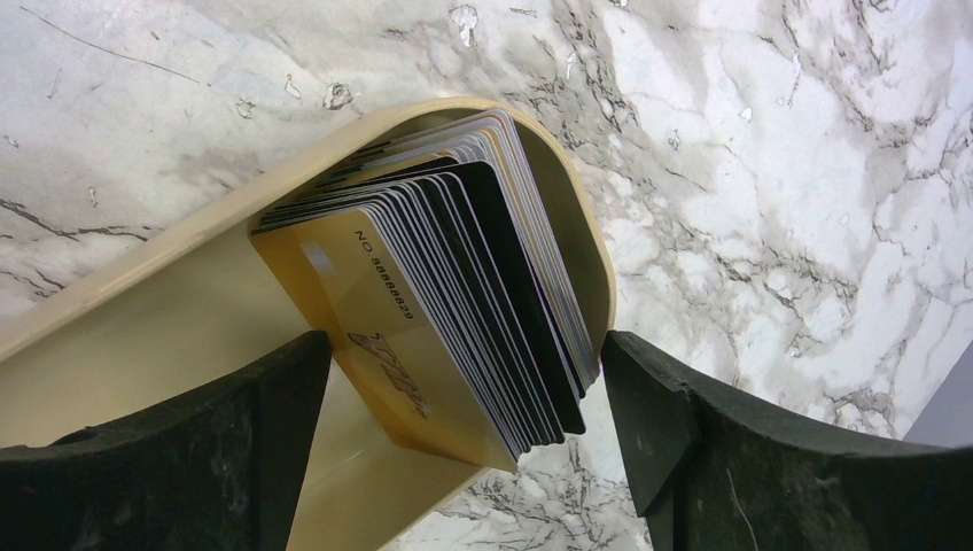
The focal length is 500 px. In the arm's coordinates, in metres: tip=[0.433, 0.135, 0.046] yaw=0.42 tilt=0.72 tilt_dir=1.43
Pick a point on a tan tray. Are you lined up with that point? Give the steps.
Tan tray: at (180, 312)
Where the gripper would land, going straight down: (467, 340)
Gap right in the picture ≈ -0.075 m
Gap up in the picture ≈ 0.011 m
Picture right, in the arm's axes = (cos(yaw), sin(yaw)) = (cos(0.42), sin(0.42)) = (0.913, 0.408)
Picture up, in the arm's axes = (-sin(yaw), cos(yaw)) = (-0.408, 0.913)
Move = gap right × picture right + gap up × picture up = -0.075 × (0.913, 0.408) + 0.011 × (-0.408, 0.913) = (-0.073, -0.021) m
New position = tip + move = (0.433, 0.135) + (-0.073, -0.021) = (0.360, 0.114) m
Length of the move = √((-0.073)² + (-0.021)²) = 0.076 m
Lined up (within 0.02 m)? 0.076 ≥ 0.02, so no
